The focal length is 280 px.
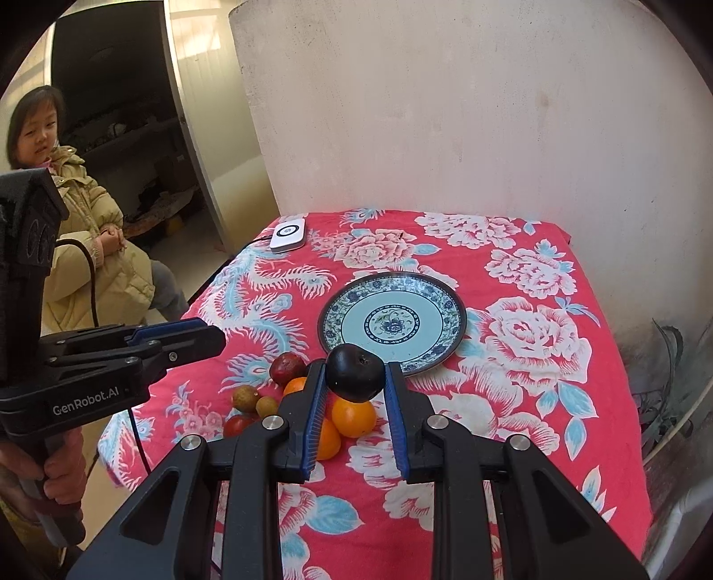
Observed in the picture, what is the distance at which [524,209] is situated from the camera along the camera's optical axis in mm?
397

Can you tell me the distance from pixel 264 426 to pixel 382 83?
46.5 cm

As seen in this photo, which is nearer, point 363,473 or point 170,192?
point 363,473

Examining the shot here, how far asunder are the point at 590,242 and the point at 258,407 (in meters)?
0.590

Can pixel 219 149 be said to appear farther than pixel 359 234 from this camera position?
Yes

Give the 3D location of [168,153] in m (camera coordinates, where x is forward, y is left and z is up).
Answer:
(2.486, 2.400, 1.861)

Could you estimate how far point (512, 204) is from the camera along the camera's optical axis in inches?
15.75

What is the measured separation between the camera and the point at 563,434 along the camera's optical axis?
0.154 metres

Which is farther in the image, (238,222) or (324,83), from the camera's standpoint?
(238,222)

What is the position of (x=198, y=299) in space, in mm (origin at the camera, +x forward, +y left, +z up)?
(379, 249, 2)

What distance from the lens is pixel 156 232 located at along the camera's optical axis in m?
2.337

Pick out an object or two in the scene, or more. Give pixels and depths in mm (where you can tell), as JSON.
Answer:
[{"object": "red floral cloth", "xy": [535, 312], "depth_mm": 256}, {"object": "blue-patterned plate", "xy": [450, 332], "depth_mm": 248}, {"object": "beige padded coat", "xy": [71, 286]}]

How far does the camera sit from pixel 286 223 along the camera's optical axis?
49.0 centimetres

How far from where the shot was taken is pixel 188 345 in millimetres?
124

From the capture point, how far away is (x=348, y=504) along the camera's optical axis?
154 mm

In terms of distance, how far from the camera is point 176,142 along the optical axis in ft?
7.973

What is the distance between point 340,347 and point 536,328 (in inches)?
9.00

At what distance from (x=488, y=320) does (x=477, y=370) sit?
0.067m
